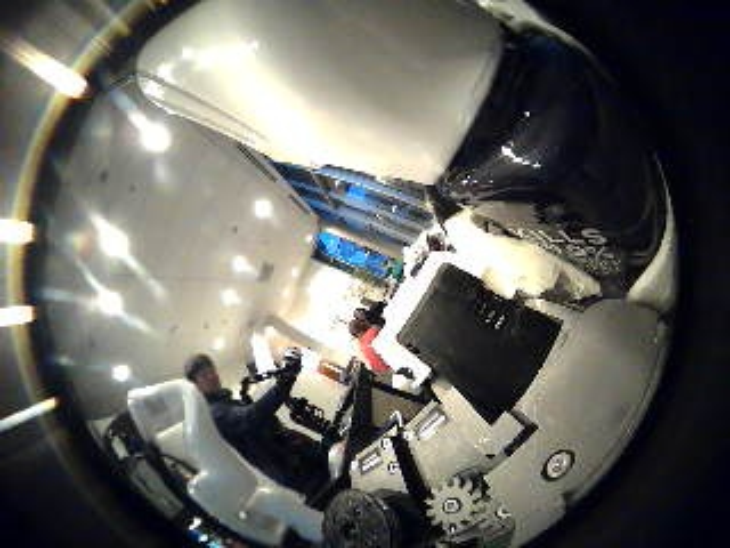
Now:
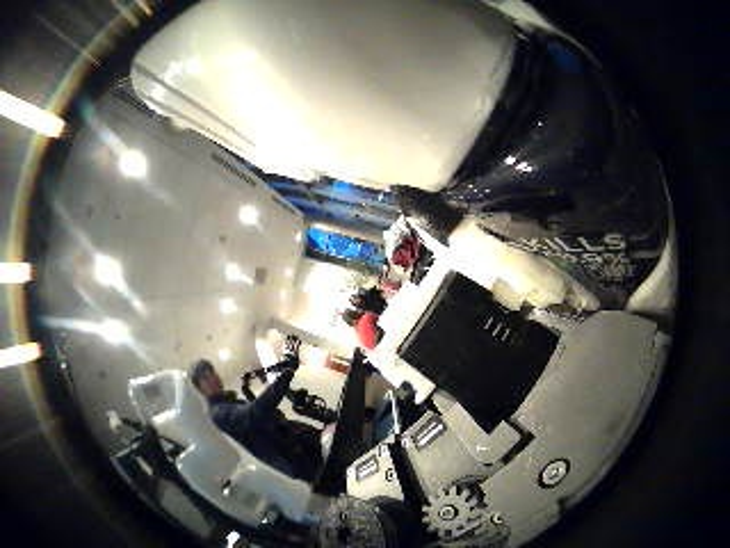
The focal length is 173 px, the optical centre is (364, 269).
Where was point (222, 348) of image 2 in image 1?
[218, 337]
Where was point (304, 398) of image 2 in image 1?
[303, 407]
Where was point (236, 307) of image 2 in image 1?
[237, 299]
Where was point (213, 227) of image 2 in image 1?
[225, 215]
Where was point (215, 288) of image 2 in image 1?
[219, 278]
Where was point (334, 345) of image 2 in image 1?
[330, 350]
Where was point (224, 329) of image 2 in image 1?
[222, 320]
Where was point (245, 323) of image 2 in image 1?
[244, 316]
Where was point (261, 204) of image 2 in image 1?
[276, 200]
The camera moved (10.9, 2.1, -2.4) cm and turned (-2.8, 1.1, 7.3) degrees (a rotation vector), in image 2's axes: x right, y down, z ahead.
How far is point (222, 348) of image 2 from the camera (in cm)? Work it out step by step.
Same point in image 1: (218, 337)
Lens distortion: too large to triangulate
Depth by eye: about 336.6 cm
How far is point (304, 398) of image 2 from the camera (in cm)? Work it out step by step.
Same point in image 1: (303, 407)
Lens distortion: too large to triangulate
Depth by eye: about 93.4 cm
